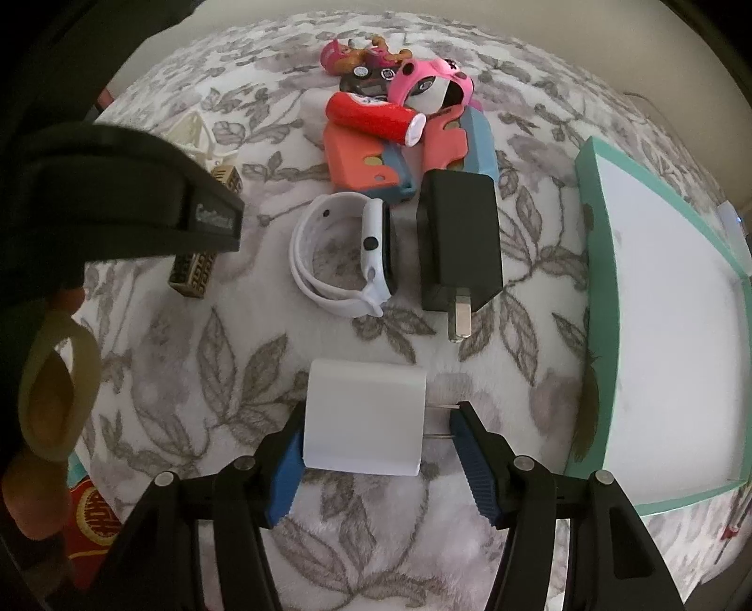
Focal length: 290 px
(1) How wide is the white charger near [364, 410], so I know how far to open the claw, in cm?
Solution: 4.2 cm.
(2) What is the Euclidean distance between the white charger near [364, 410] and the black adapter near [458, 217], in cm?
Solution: 7.7 cm.
